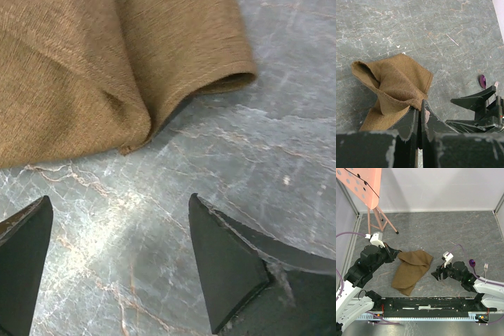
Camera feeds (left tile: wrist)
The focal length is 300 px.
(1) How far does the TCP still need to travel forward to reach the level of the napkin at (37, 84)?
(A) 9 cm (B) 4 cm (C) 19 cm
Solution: A
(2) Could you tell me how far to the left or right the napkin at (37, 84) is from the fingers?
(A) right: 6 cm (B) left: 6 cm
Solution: B
